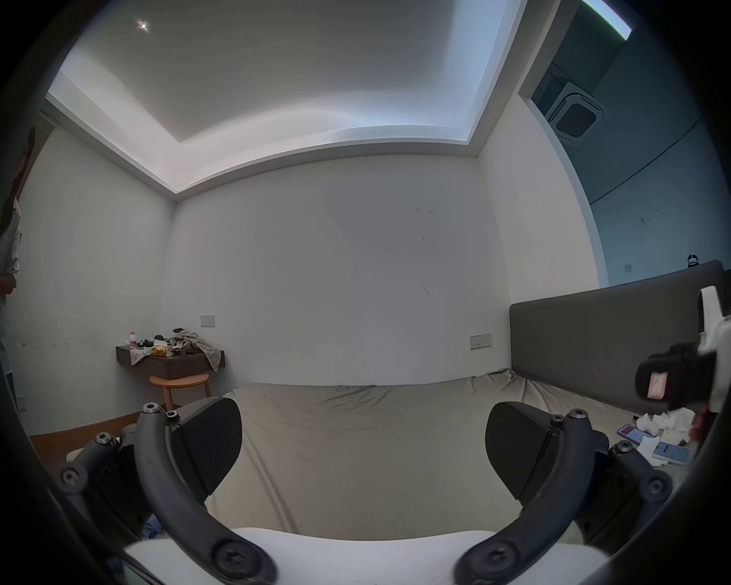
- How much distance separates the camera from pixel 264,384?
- The z-distance from the camera to pixel 264,384 is 1.43 meters.
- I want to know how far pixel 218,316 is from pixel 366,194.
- The distance separating pixel 218,316 and pixel 366,194 is roughly 1.59 meters.
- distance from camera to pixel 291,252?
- Along the camera's viewing axis, pixel 291,252 is 1.58 meters out.
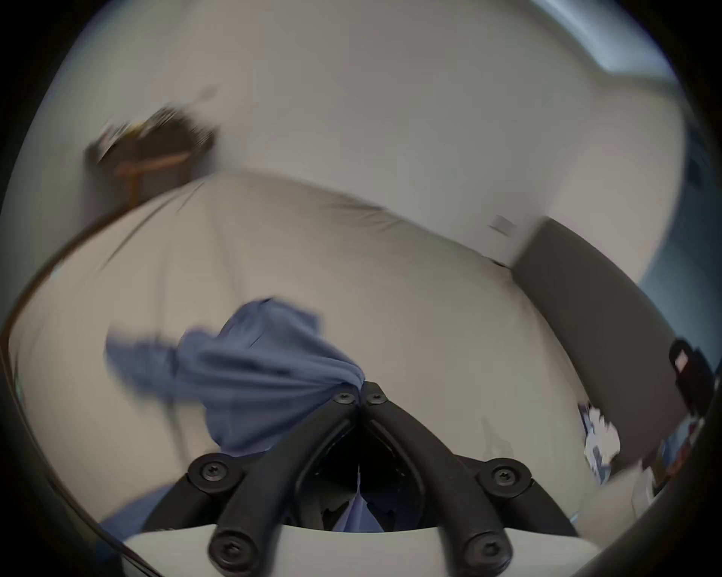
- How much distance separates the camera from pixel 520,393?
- The z-distance from the camera to pixel 520,393 is 0.43 meters.
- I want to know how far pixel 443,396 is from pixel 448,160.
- The distance separating pixel 443,396 and pixel 448,160 is roughly 1.18 meters.
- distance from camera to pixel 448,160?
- Along the camera's viewing axis, pixel 448,160 is 1.01 meters out.
